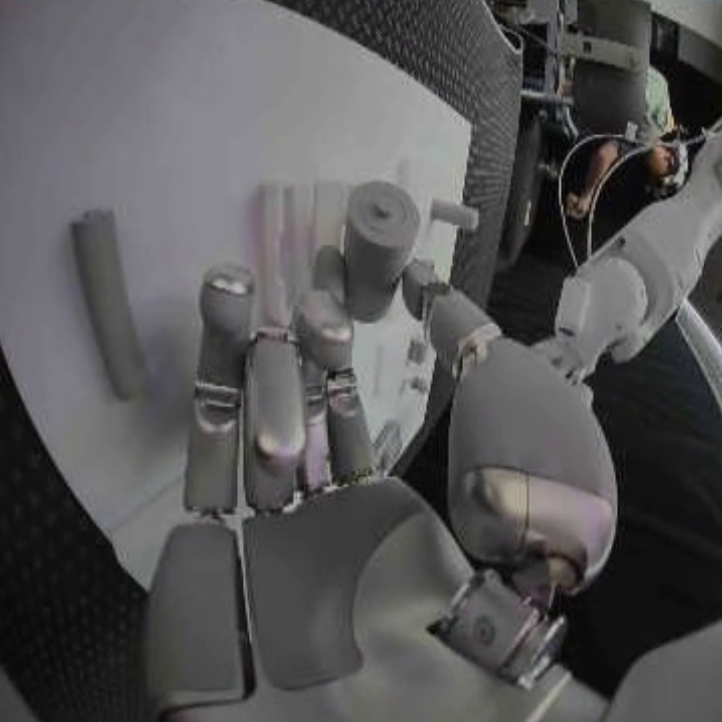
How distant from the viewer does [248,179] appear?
0.099m

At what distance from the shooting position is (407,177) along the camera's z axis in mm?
187

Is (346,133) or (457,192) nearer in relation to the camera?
(346,133)

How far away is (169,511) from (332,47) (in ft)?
0.692

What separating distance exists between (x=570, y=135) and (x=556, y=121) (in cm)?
9.9

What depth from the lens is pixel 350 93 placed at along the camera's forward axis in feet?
0.394

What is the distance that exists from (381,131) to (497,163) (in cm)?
37.1

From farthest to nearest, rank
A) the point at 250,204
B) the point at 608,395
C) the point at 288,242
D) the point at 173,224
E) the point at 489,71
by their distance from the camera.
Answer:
the point at 608,395, the point at 489,71, the point at 288,242, the point at 250,204, the point at 173,224

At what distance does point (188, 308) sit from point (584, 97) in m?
1.367

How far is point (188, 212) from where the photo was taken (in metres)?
0.085

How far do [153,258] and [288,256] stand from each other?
0.216 ft

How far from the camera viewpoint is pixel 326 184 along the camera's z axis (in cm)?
13.2

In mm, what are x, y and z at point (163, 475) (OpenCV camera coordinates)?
(-96, 47, 109)

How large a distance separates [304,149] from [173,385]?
4.21 inches

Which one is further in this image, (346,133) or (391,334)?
(391,334)

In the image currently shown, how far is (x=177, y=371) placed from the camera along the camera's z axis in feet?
0.337

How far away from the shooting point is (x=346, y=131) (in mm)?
128

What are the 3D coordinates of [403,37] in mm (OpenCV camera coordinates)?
(27, -181, 131)

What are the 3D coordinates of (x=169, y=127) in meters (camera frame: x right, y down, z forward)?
(-0.069, -0.063, 0.067)

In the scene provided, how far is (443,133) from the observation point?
209 millimetres

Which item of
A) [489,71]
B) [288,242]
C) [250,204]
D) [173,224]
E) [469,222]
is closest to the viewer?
[173,224]

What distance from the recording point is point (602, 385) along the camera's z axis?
3.454ft

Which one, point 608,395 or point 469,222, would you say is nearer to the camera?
point 469,222
